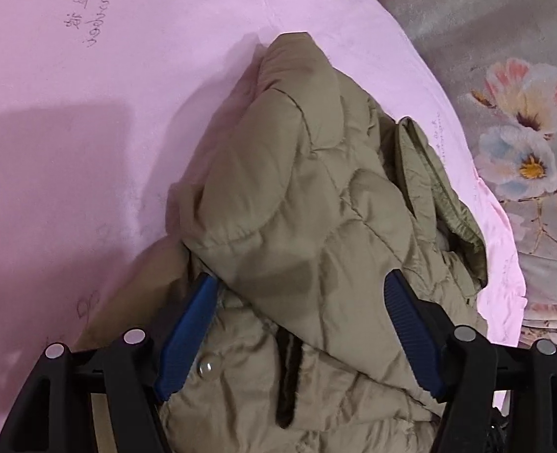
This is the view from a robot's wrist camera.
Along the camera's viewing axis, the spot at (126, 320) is 99 millimeters out.
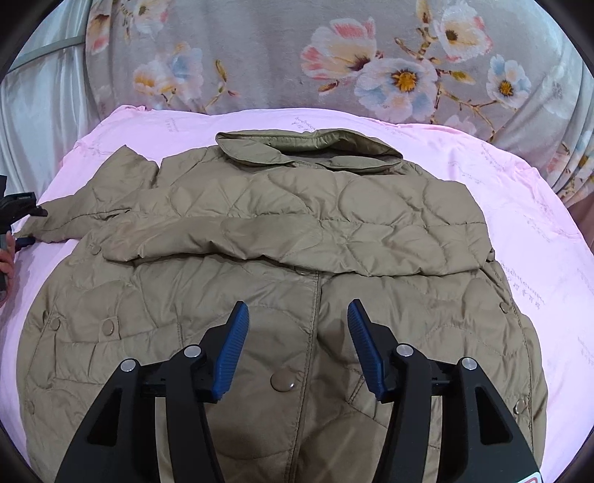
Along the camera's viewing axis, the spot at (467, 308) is 142 millimeters out.
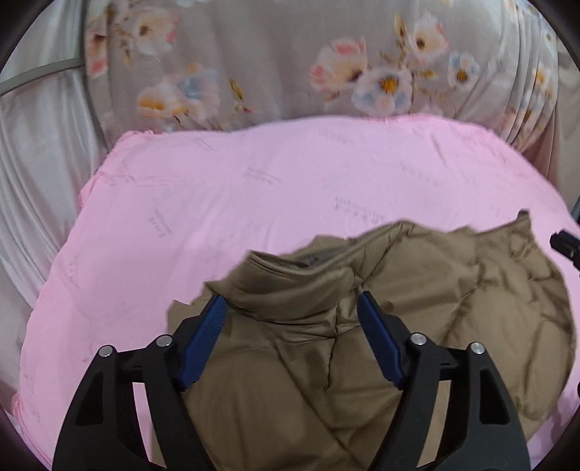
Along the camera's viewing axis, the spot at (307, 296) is 181 millimeters out.
